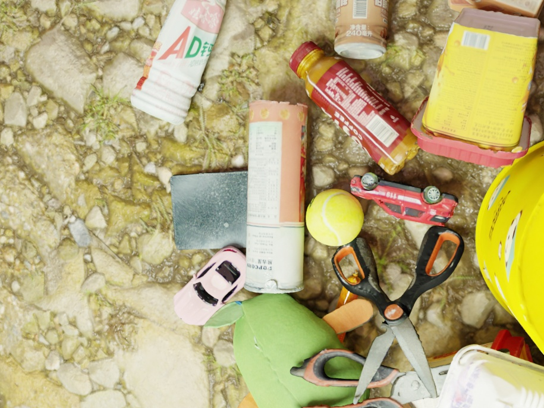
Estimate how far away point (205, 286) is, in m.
0.656
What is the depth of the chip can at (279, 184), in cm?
63.3
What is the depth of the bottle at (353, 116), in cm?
61.1
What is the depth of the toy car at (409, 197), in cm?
60.6
